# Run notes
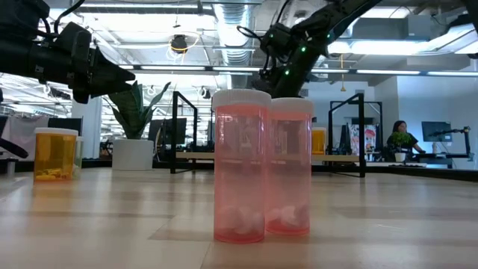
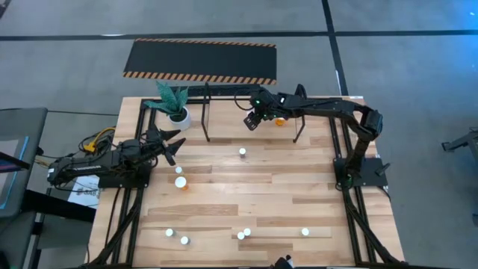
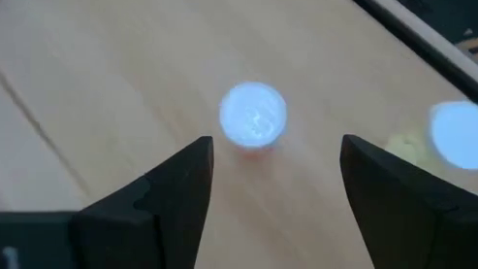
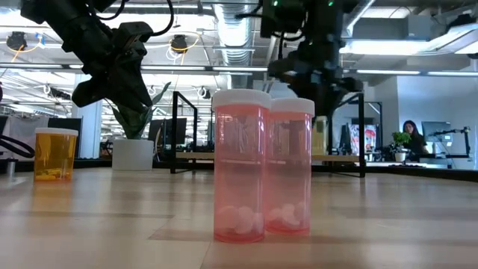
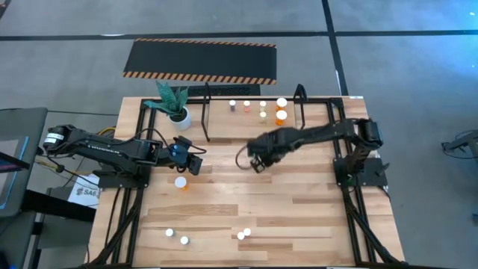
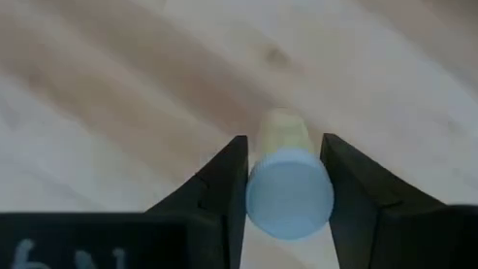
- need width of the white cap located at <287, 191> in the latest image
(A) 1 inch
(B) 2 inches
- (A)
